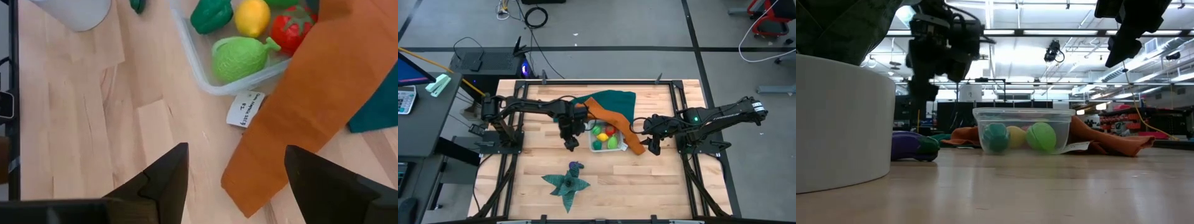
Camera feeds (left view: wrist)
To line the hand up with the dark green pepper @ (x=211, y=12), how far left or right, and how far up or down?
1.2 centimeters to the left, 7.6 centimeters up
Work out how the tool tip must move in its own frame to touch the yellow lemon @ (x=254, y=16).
3.7 centimeters to the right, 7.1 centimeters up, 19.3 centimeters forward
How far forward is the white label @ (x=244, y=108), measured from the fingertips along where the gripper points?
roughly 16.1 centimeters
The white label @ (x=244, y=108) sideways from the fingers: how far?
2.7 centimeters to the right
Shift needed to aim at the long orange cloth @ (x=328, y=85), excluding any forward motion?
9.2 centimeters to the right, 1.0 centimeters up
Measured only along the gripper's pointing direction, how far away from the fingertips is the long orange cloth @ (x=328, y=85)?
roughly 10.3 centimeters
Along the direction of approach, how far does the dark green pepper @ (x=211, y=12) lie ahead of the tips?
roughly 20.8 centimeters
